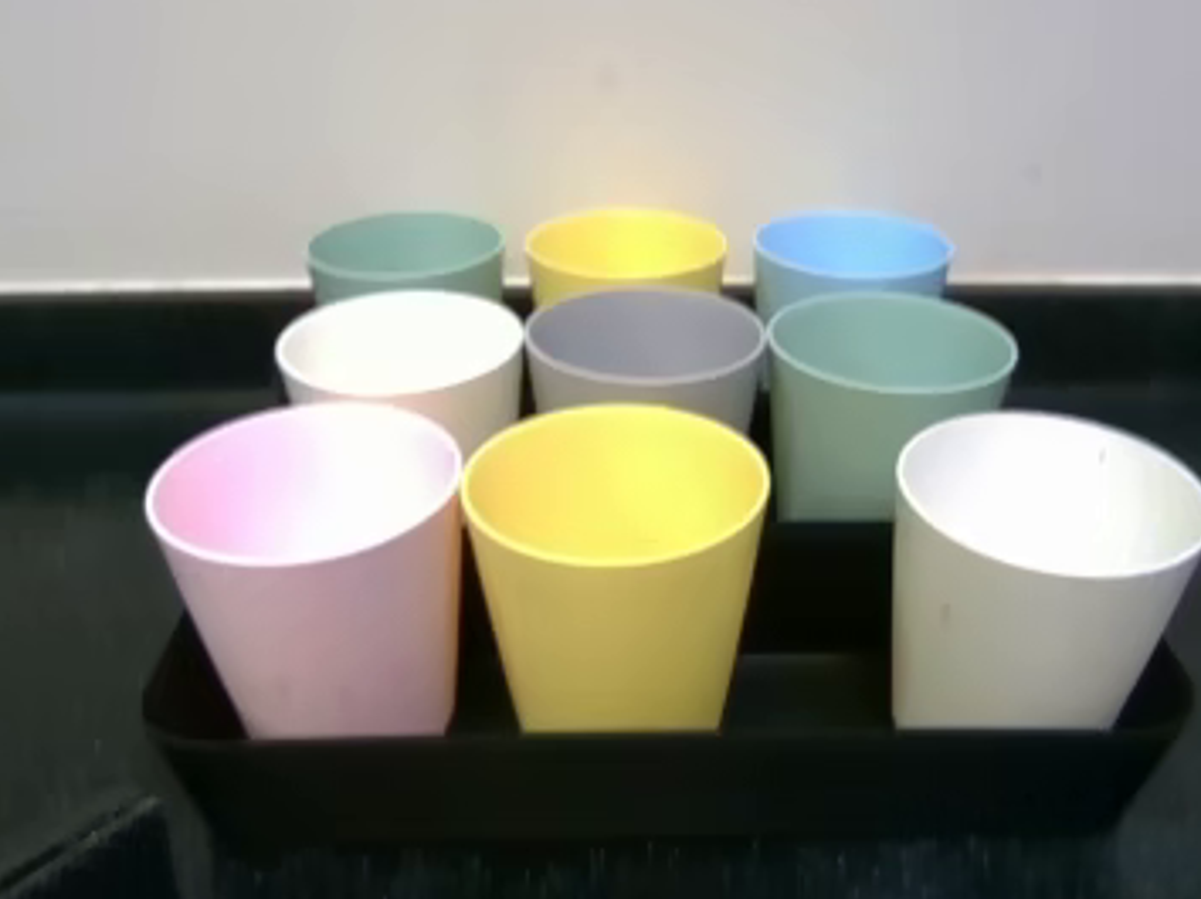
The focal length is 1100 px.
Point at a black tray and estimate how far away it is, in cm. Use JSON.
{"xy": [663, 785], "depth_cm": 27.1}
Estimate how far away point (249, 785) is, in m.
0.27
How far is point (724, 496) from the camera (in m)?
0.29
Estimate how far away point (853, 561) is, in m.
0.33
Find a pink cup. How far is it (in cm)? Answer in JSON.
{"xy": [307, 564], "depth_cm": 23.5}
